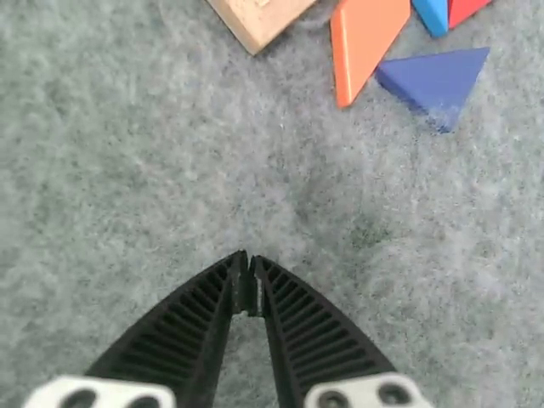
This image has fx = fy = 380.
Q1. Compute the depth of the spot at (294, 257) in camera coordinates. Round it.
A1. It's about 0.14 m away.

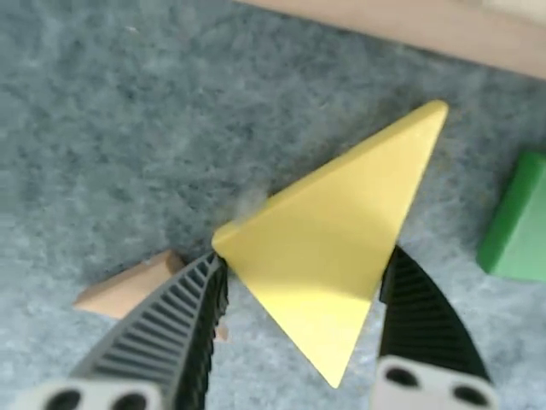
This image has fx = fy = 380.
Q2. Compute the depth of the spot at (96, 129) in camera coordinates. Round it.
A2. It's about 0.11 m away.

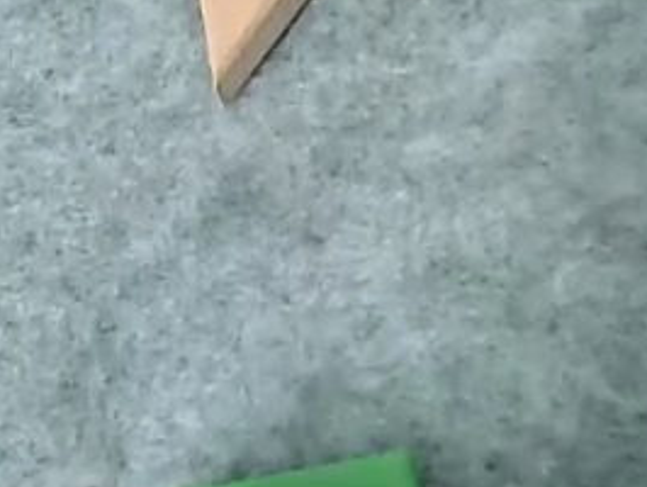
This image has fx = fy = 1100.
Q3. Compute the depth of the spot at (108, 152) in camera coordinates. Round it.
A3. It's about 0.18 m away.

